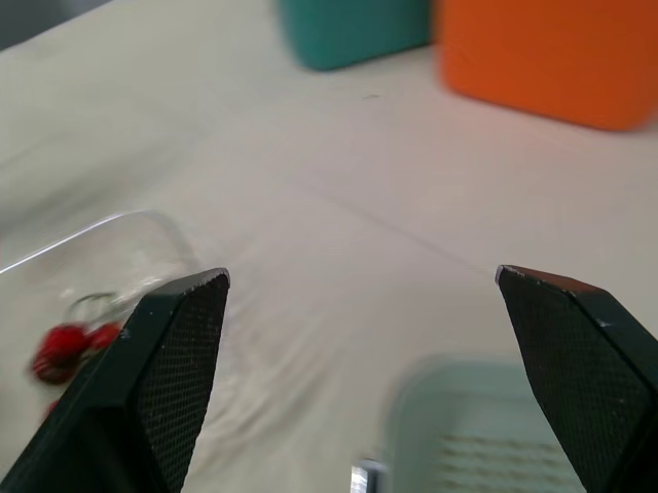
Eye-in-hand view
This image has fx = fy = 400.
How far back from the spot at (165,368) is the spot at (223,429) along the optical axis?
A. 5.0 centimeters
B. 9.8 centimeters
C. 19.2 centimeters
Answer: C. 19.2 centimeters
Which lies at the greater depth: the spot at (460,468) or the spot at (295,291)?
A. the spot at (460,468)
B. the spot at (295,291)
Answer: B. the spot at (295,291)
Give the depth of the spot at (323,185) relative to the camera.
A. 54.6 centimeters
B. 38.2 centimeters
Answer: B. 38.2 centimeters
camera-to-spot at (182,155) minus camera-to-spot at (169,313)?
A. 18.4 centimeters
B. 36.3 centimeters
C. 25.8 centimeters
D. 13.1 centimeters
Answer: B. 36.3 centimeters
